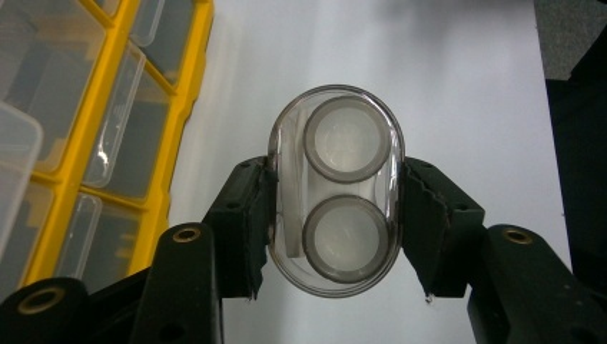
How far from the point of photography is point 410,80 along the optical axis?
32.7 cm

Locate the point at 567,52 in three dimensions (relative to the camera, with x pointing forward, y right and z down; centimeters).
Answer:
(107.1, 91.7, -41.7)

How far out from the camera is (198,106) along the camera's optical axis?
0.34 meters

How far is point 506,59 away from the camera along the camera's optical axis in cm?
32.3

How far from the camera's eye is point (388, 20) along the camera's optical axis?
1.156ft

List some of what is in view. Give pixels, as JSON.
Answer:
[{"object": "clear oval case", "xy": [337, 189]}]

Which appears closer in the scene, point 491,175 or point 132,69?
point 132,69

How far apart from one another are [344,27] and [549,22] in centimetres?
119.3

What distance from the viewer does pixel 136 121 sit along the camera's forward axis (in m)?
0.27

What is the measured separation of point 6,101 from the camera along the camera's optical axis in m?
0.16

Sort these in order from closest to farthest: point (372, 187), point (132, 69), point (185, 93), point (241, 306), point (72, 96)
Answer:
point (372, 187) < point (72, 96) < point (132, 69) < point (241, 306) < point (185, 93)

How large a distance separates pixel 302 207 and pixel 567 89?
0.43 m

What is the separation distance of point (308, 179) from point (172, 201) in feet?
0.87

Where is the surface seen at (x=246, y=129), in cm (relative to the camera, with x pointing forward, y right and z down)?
(32.9, -6.0, -4.5)

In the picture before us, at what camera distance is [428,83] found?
0.32 m

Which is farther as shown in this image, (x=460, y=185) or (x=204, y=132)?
(x=204, y=132)

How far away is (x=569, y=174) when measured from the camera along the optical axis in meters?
0.32

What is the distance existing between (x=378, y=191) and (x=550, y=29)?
143.3cm
